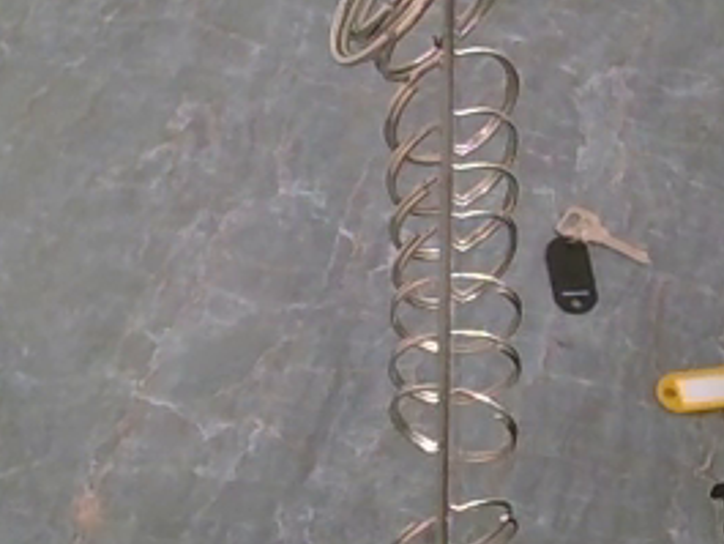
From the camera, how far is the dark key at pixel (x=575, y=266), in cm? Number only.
56.1

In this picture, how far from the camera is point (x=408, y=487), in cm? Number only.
48.2

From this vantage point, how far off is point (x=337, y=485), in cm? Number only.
48.1

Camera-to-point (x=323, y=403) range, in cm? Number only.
50.9

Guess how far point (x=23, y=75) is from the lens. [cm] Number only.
65.1

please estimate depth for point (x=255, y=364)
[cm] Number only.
52.3

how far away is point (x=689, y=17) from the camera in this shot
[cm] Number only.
69.7

